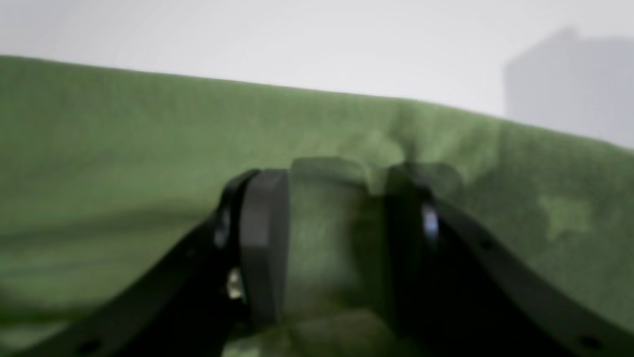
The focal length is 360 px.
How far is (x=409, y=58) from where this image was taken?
0.126m

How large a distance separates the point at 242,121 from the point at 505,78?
0.320 ft

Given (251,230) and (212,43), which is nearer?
(251,230)

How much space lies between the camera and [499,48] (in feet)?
0.389

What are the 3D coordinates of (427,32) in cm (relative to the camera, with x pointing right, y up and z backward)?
(3.8, 5.0, -12.4)

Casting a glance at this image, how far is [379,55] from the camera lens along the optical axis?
0.129m

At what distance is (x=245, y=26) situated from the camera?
0.481 ft

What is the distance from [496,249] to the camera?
74mm

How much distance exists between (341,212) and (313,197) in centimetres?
1.0

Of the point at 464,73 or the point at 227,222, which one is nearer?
the point at 227,222

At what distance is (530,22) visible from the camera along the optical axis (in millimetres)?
116

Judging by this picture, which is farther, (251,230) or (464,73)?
(464,73)

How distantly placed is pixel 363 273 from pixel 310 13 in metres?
0.096

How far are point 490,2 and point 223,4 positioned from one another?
0.100 meters

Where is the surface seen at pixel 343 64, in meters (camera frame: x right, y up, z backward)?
(0.010, 0.041, -0.134)

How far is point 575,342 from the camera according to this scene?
49mm

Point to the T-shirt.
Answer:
(76, 157)

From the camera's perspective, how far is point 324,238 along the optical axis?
0.380 feet
